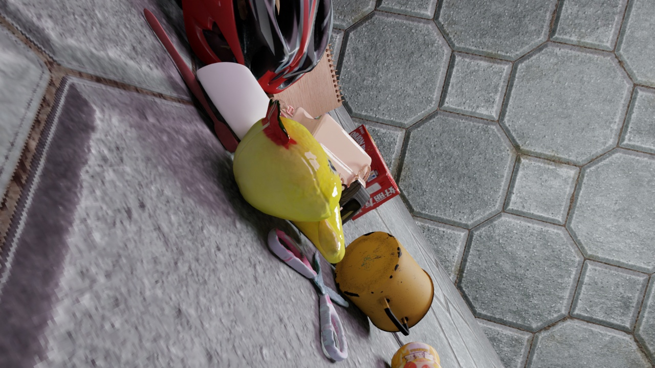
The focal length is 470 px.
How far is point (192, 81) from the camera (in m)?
0.504
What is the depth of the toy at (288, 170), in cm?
49.4
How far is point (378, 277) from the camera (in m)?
0.553
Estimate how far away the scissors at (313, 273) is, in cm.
50.0
